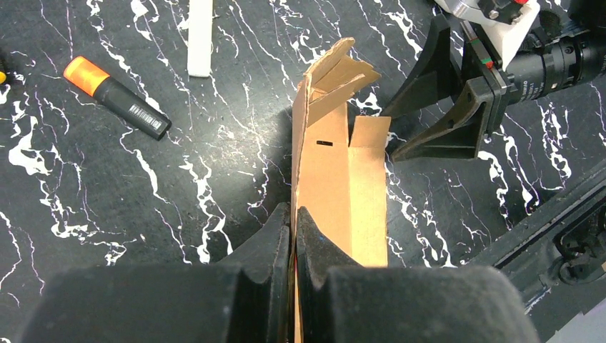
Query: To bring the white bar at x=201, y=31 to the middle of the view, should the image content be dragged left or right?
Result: right
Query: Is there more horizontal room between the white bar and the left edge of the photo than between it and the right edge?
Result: no
